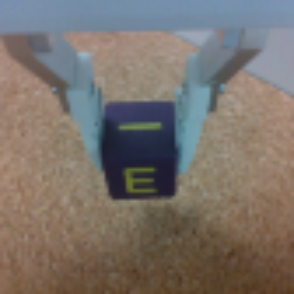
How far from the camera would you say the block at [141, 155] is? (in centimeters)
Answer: Roughly 17.3 centimeters from the viewpoint.
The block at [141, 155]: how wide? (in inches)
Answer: I'd say 1.3 inches.
